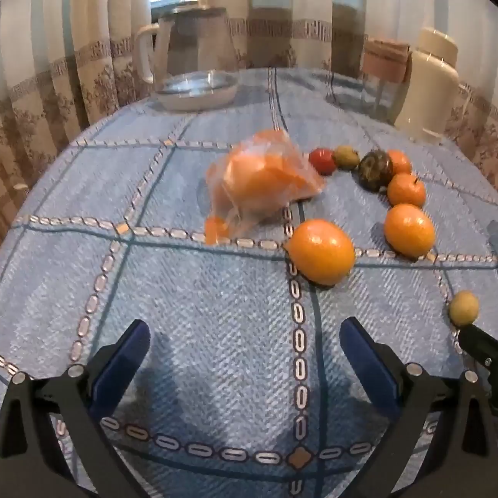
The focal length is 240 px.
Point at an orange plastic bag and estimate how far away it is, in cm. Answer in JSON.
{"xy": [264, 173], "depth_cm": 14.1}
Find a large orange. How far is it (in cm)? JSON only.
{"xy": [409, 229], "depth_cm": 13.9}
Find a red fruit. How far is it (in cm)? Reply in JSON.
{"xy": [321, 158], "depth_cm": 20.5}
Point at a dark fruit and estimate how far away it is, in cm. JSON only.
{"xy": [375, 170], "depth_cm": 19.1}
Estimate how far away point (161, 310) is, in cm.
12.8
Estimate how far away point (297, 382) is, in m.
0.10
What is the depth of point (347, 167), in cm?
21.9
